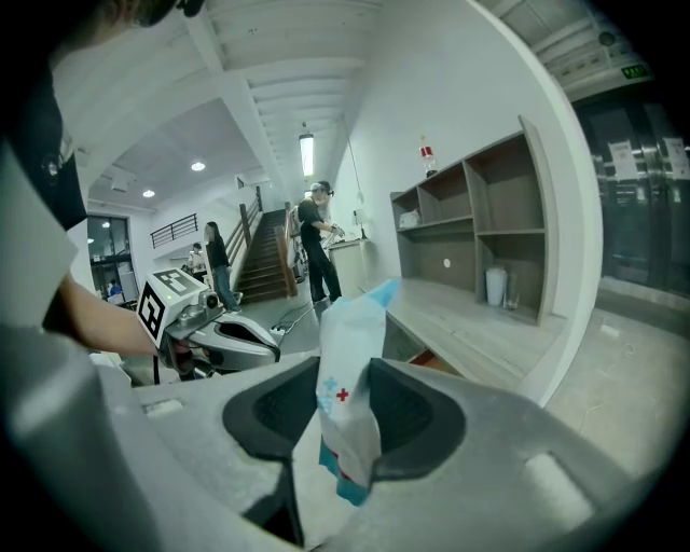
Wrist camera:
Q1. distance camera the red cross near x=344, y=395
In inches, please. Format: JSON
A1. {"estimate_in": 3.4}

Q2. Depth estimate for the spot at pixel x=360, y=251, please. In inches, please. Format: JSON
A2. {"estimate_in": 64.4}

Q3. From the camera's point of view, is the spot at pixel x=461, y=208 or the spot at pixel x=272, y=135 farther away? Format: JSON
A3. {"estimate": "spot at pixel x=272, y=135"}

Q4. I want to know how far the spot at pixel x=330, y=415 is from the camera. In inches, please. Format: JSON
A4. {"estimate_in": 3.4}

Q5. Say whether the spot at pixel x=395, y=262 sits closer to the lens than the spot at pixel x=355, y=415 does. Format: JSON
A5. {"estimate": false}

